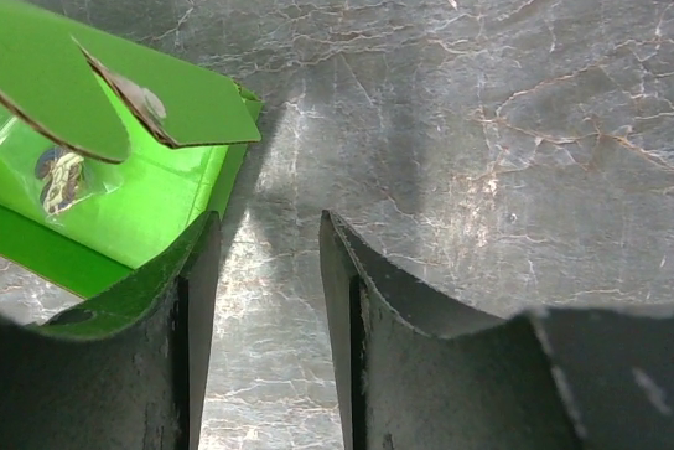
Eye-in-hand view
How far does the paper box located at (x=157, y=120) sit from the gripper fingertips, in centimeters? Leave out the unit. 5.7
